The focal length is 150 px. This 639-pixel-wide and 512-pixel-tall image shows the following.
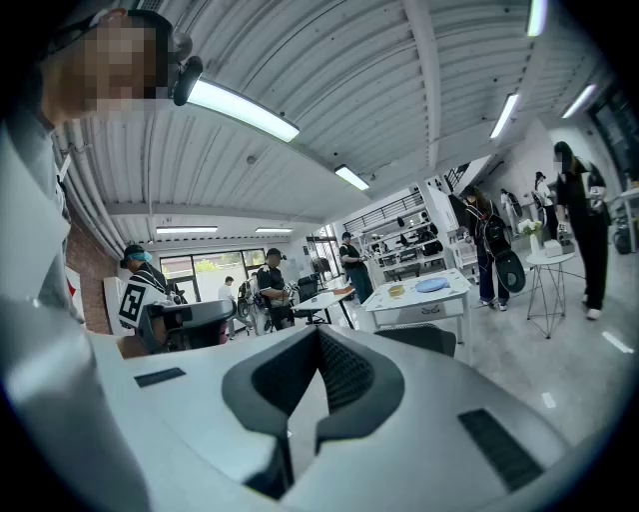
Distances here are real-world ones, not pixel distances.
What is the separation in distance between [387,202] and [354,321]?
17.184 ft

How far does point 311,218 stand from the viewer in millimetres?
4884

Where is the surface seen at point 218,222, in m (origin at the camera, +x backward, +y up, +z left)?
(-3.227, 0.693, 2.475)

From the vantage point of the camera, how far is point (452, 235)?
4.173 meters

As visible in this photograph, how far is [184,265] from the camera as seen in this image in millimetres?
3492

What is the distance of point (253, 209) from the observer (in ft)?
10.949

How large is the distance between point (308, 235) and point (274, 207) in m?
1.772

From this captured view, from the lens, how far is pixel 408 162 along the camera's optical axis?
2.962 meters

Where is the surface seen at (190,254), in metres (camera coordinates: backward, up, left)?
(-3.669, -0.107, 3.862)

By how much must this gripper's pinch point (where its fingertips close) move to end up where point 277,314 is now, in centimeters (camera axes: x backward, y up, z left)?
(-178.5, -80.2, 56.6)

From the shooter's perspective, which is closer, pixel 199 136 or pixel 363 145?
pixel 199 136

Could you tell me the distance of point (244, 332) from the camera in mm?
3752

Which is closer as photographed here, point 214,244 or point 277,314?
point 277,314

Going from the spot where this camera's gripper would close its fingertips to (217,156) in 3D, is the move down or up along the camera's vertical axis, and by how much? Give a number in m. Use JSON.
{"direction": "up", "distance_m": 1.302}

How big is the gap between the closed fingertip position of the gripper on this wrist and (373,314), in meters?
1.210

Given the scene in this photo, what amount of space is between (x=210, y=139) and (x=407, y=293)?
256.1cm

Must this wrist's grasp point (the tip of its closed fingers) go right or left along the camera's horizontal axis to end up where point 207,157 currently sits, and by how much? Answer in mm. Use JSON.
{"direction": "left", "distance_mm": 1466}

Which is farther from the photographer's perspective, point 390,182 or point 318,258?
point 318,258

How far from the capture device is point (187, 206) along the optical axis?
2200mm

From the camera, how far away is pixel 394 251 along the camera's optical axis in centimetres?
370.6

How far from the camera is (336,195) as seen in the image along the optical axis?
12.809 feet

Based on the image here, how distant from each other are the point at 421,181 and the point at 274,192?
3.809 meters

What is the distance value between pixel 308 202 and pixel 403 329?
3761 mm

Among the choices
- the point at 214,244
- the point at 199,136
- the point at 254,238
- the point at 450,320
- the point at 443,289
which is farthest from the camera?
the point at 254,238

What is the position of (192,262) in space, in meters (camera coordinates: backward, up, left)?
(-3.653, -0.342, 3.765)

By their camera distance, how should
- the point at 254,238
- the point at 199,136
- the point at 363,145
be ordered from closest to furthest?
the point at 199,136 < the point at 363,145 < the point at 254,238

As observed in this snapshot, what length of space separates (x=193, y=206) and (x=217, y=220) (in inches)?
30.95
